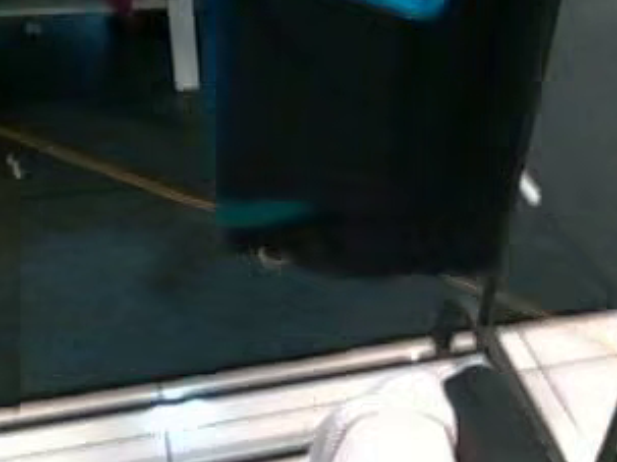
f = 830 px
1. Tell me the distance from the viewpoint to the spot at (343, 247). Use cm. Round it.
49 centimetres.
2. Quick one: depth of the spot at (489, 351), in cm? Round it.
Looks like 101 centimetres.
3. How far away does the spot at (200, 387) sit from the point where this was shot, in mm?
Roughly 1091 millimetres from the viewpoint.
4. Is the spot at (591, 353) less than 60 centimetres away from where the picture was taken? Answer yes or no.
No
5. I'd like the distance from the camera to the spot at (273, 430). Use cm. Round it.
105 centimetres, roughly.
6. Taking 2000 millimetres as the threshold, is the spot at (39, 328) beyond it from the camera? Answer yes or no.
No
